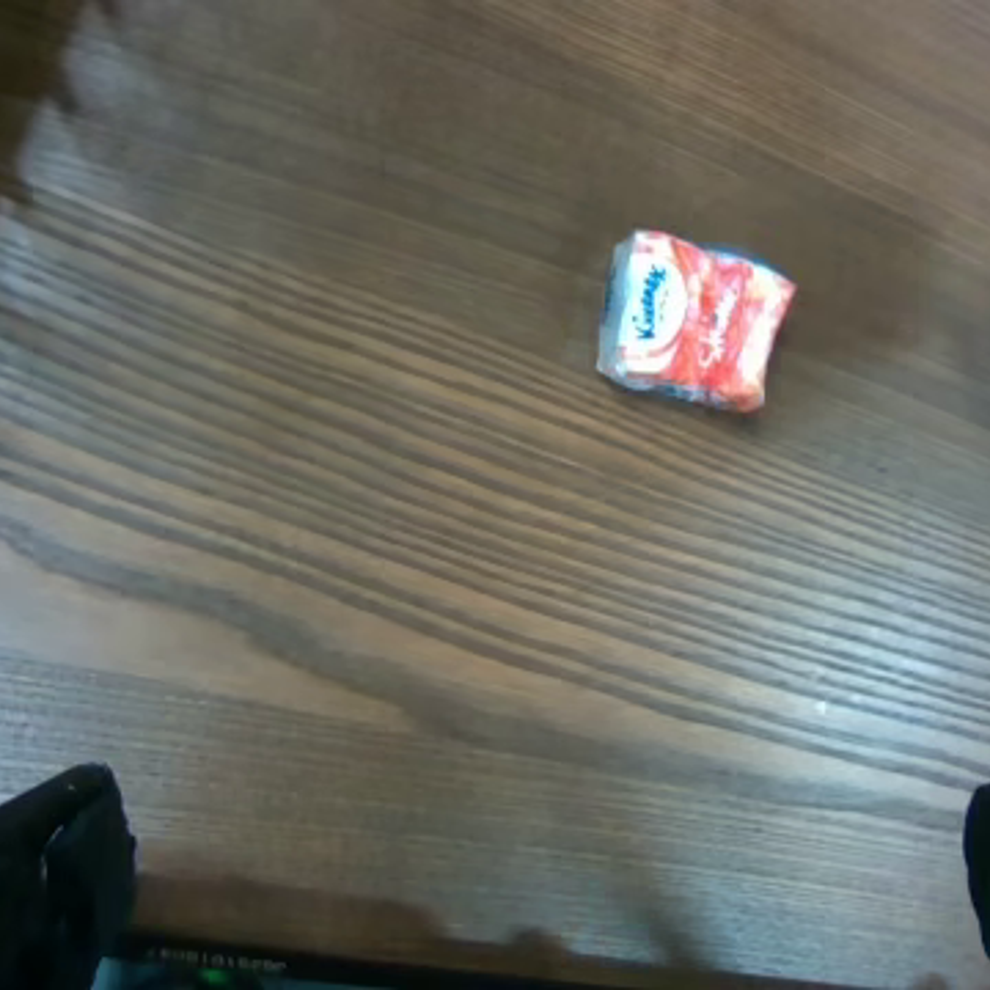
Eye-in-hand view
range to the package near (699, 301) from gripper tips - 268 mm
